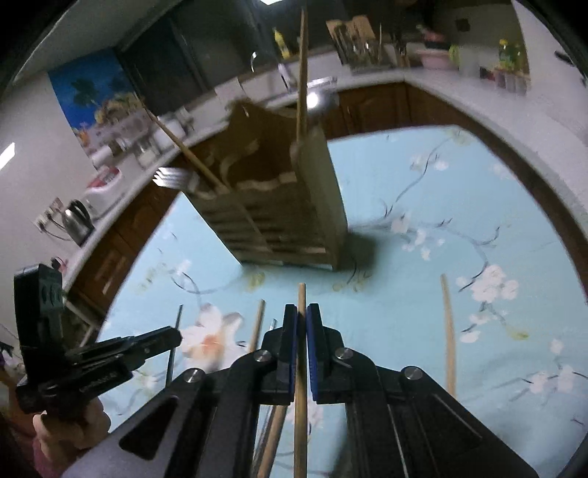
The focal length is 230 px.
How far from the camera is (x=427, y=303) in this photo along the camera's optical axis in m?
0.18

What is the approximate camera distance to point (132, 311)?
1.064 ft

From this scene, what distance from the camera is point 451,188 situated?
256mm

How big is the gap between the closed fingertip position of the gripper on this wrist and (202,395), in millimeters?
81

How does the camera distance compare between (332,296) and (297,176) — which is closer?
(297,176)

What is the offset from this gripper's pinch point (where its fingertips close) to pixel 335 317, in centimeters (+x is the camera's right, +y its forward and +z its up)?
(3.3, 7.7, -2.5)

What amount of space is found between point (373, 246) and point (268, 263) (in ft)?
0.43

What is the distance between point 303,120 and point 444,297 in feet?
0.64

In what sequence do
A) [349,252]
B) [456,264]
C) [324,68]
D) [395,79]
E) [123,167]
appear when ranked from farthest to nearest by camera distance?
1. [123,167]
2. [324,68]
3. [395,79]
4. [349,252]
5. [456,264]

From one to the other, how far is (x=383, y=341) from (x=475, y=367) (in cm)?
8.9

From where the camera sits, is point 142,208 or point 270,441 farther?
point 142,208

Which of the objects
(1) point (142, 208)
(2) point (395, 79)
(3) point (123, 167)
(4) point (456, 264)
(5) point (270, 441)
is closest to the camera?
(5) point (270, 441)

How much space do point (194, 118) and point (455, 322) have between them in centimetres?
216.4

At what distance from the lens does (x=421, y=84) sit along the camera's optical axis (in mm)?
573

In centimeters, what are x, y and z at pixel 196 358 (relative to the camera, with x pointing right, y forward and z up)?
(-11.9, 22.3, -12.3)

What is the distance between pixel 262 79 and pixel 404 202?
165.0 centimetres

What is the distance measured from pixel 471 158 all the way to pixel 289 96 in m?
1.06

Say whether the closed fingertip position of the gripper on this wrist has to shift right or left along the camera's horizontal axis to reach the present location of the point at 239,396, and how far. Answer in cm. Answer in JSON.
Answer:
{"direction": "left", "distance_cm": 1.8}

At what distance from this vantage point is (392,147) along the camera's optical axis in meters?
0.38

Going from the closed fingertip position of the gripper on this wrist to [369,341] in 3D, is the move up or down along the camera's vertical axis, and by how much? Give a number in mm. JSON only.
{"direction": "down", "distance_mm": 41}

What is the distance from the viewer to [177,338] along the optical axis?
178 millimetres

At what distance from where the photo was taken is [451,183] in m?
0.26

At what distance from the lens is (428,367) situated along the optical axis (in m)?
0.14

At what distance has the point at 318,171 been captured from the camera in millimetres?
187

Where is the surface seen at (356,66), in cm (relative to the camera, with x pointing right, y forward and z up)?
(36.1, 103.2, 116.4)

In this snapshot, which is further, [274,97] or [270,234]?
[274,97]

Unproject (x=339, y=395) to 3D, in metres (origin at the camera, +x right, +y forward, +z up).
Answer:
(0.013, 0.061, -0.046)
